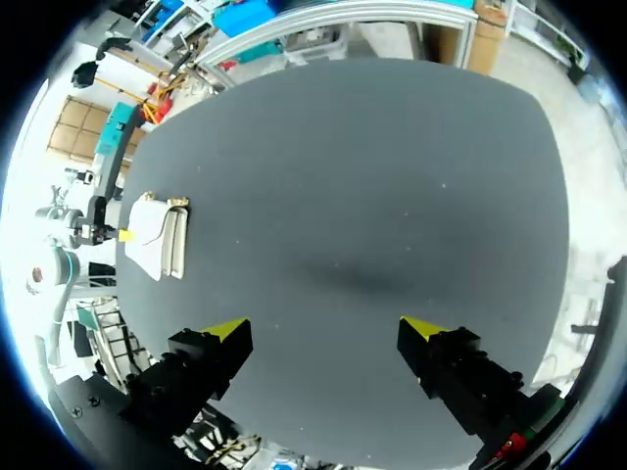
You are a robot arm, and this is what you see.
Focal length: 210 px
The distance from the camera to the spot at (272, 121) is twenty-seven centimetres.
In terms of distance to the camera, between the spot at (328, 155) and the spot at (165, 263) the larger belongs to the spot at (165, 263).
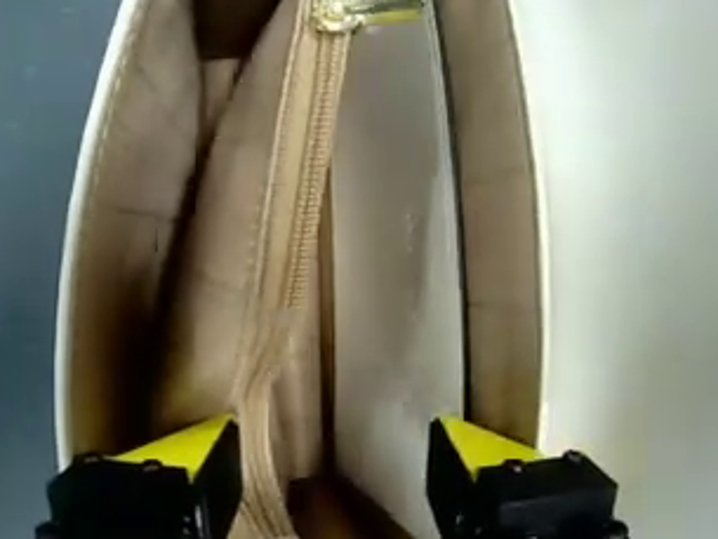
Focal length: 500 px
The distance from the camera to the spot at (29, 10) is fourteen centimetres.
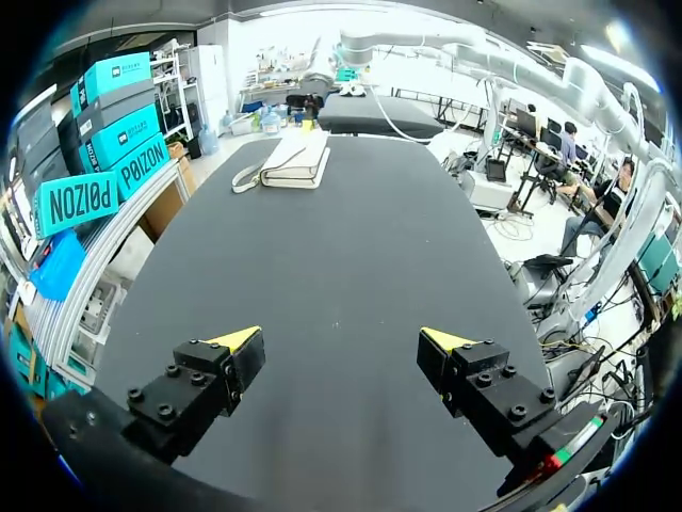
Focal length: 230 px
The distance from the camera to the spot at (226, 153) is two hundred eighty-five centimetres.
